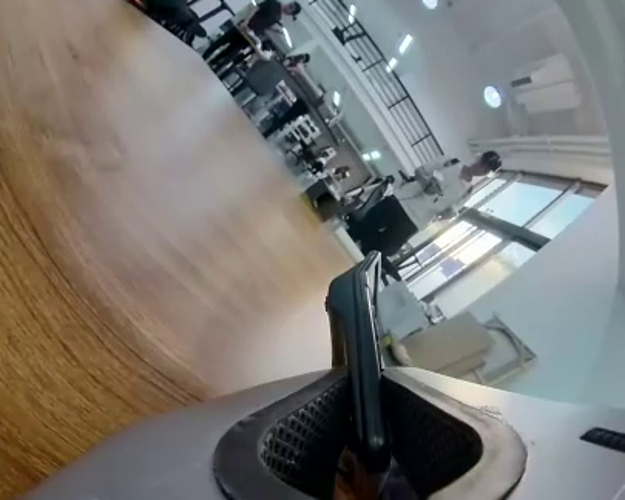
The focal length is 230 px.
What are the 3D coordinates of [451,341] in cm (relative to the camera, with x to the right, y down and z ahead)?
(141.9, 98.0, 205.6)

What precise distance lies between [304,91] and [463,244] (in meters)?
3.945

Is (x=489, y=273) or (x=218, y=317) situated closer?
(x=218, y=317)

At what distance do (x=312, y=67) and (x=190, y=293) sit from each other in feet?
23.734

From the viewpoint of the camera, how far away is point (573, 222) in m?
1.904

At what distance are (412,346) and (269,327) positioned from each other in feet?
8.286

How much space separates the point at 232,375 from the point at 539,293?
119.64 inches

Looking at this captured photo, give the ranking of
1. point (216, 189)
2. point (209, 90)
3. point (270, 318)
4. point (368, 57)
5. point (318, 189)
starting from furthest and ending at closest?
point (368, 57)
point (318, 189)
point (209, 90)
point (216, 189)
point (270, 318)

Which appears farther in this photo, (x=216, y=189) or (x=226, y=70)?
(x=226, y=70)

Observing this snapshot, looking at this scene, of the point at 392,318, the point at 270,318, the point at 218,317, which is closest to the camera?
the point at 218,317

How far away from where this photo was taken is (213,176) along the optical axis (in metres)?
0.304

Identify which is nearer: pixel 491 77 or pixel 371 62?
pixel 491 77

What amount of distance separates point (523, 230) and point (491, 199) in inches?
63.85

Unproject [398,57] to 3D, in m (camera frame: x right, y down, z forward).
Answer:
(2.009, -5.049, 4.761)

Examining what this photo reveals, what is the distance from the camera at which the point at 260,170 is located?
0.516 metres

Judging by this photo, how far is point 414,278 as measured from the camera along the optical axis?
4.095m

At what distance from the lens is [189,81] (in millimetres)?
443

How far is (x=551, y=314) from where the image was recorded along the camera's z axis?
60.89 inches

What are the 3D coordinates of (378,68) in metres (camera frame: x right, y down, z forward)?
(1.546, -4.829, 5.079)

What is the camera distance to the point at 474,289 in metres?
2.925

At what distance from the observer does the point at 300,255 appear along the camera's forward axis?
400 millimetres

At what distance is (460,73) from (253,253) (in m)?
7.041

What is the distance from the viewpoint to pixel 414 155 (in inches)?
226.30
